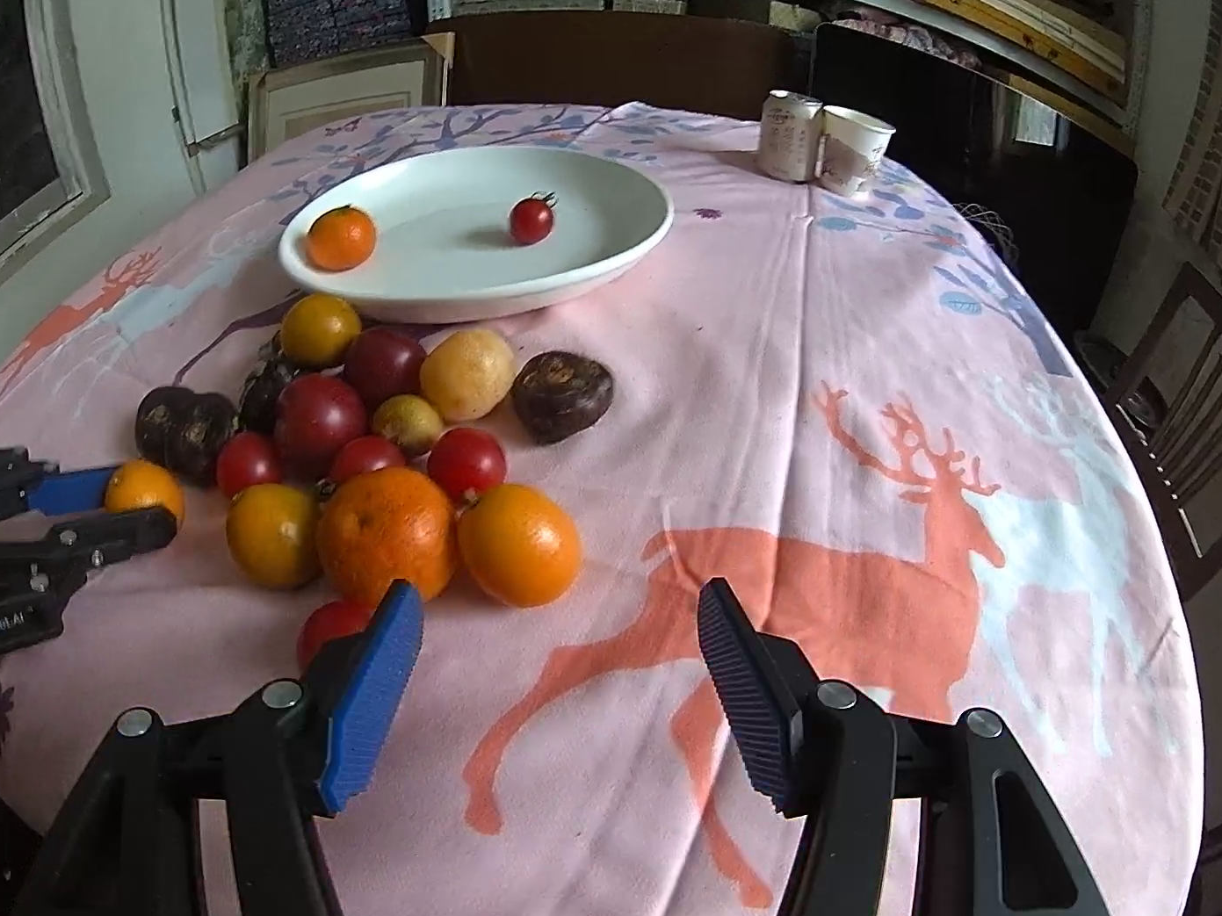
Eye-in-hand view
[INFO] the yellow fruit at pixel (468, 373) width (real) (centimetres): 3.9
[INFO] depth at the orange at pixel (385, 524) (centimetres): 15.0
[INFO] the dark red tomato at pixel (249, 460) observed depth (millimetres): 189
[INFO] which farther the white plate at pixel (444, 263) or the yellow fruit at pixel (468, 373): white plate
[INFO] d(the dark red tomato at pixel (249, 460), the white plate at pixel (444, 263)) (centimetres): 18.7
